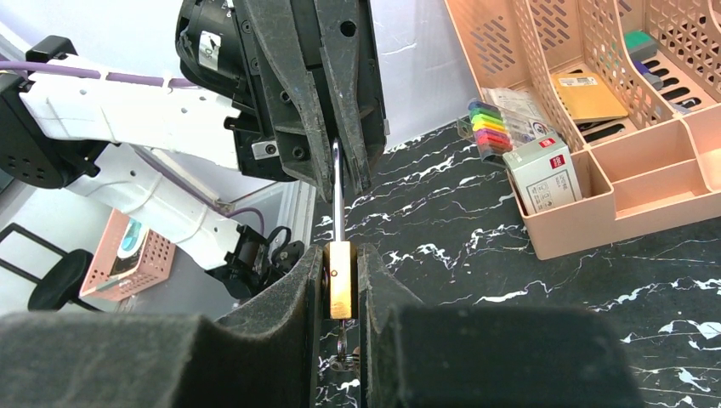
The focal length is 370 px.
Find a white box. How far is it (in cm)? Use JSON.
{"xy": [539, 163], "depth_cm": 35.5}
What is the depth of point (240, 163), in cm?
32.4
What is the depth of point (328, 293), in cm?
12.4
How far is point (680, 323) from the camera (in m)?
0.329
